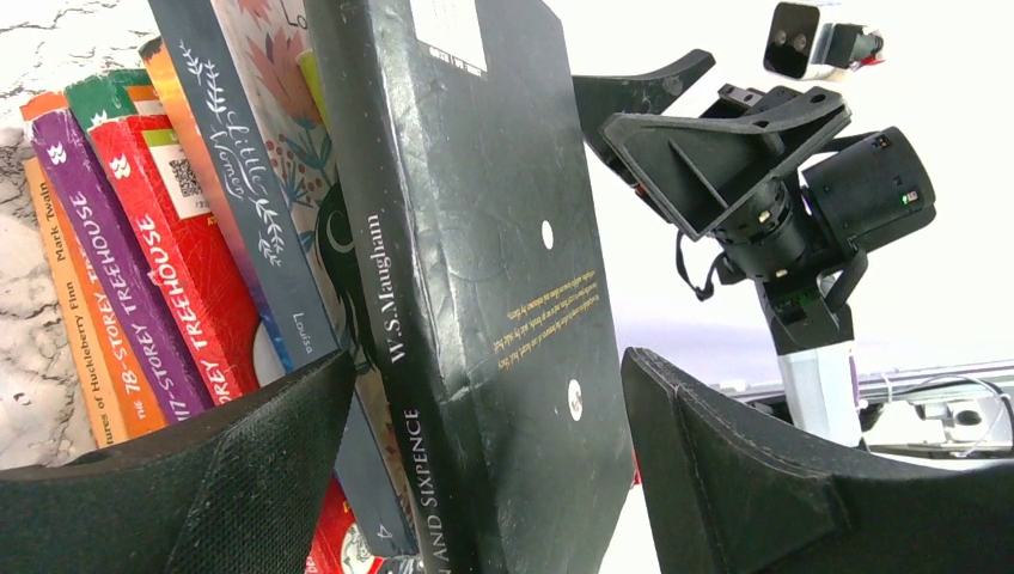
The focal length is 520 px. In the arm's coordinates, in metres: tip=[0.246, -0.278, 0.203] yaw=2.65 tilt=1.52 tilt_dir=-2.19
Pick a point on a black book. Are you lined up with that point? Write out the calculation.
Black book: pixel (445, 72)
Spot straight below the gripper: (45, 432)
Offset right in the picture ≈ -0.054 m (measured in the arm's xy plane; from this camera angle, the point appears right of the landing spot)
Offset up in the picture ≈ 0.053 m
Picture right, in the arm's axes = (cos(yaw), sin(yaw)) = (cos(2.65), sin(2.65)) = (-0.882, 0.472)
Picture up, in the arm's axes = (-sin(yaw), cos(yaw)) = (-0.472, -0.882)
Move = offset right * picture right + offset up * picture up = -0.054 * (-0.882, 0.472) + 0.053 * (-0.472, -0.882) = (0.023, -0.072) m
Goal = tip + move = (0.246, -0.278) + (0.023, -0.072) = (0.269, -0.350) m
Distance to move = sqrt(0.023^2 + (-0.072)^2) = 0.076 m
Lined up (within 0.02 m)? 0.076 >= 0.02, so no
